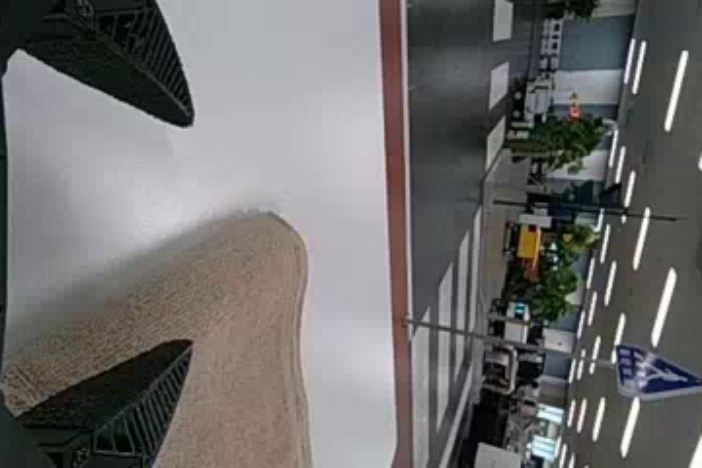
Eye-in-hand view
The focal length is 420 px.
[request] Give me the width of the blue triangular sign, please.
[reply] 0.44m
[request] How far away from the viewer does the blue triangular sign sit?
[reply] 2.71m
